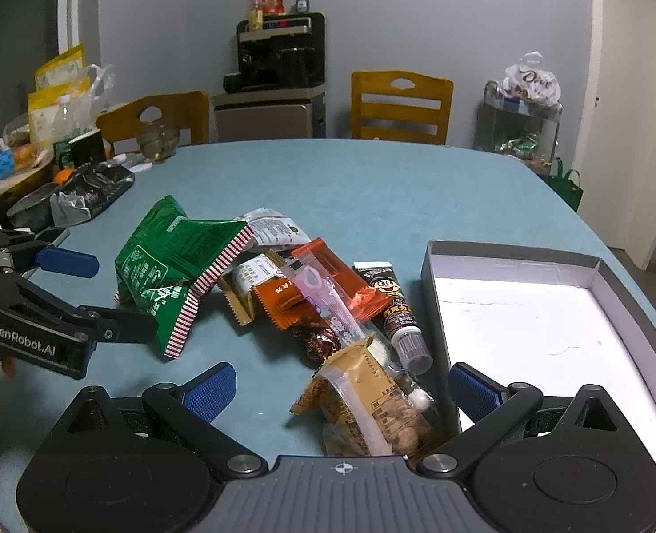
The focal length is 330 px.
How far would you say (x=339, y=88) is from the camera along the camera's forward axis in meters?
1.410

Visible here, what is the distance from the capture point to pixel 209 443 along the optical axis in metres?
0.060

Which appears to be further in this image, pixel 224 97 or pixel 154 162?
pixel 224 97

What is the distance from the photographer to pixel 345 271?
0.281 meters

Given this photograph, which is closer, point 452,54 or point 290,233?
point 290,233

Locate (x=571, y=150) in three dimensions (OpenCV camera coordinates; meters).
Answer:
(1.265, -0.640, 1.308)

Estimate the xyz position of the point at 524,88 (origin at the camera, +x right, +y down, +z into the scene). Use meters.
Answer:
(0.780, -0.741, 1.020)

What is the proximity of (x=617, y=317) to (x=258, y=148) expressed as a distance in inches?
27.25

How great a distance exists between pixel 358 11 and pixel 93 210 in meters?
1.390

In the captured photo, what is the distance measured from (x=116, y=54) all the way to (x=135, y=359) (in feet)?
4.377

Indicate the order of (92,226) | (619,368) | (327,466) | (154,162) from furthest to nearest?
(154,162), (92,226), (619,368), (327,466)

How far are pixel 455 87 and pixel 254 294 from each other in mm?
1503

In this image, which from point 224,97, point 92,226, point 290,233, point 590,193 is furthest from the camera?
point 590,193

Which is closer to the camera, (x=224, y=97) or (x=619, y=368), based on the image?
(x=619, y=368)

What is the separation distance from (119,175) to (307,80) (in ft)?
3.416

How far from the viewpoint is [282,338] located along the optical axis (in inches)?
9.79

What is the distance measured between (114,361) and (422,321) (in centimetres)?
25.7

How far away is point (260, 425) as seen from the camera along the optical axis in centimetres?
18.9

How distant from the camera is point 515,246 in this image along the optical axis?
269 millimetres

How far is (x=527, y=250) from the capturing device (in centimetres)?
26.9

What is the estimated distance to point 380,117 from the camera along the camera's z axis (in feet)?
4.317

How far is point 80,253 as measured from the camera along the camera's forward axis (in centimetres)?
22.2

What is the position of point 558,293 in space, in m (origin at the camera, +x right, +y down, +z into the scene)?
(0.227, 0.023, 0.269)
